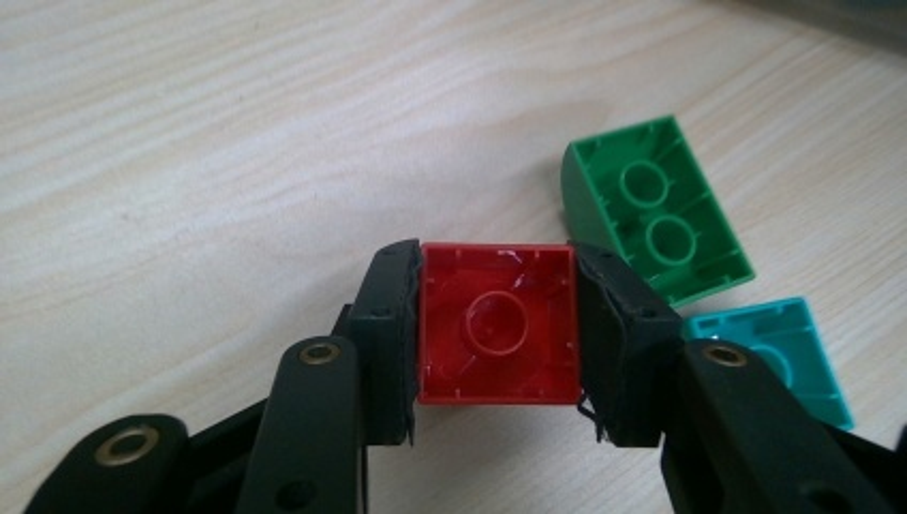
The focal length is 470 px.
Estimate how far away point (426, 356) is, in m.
0.091
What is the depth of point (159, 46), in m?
0.144
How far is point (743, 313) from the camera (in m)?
0.113
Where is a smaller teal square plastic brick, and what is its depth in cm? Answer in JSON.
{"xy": [783, 350], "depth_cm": 11.7}
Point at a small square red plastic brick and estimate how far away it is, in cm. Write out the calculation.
Position in the image: (493, 330)
Edges: (498, 245), (498, 403)
Size in the image = 403 - 245 = 158 px
Physical size ≈ 3.1 cm
Depth = focal length * physical size / size in the image = 470 * 3.1 / 158 = 9.2 cm
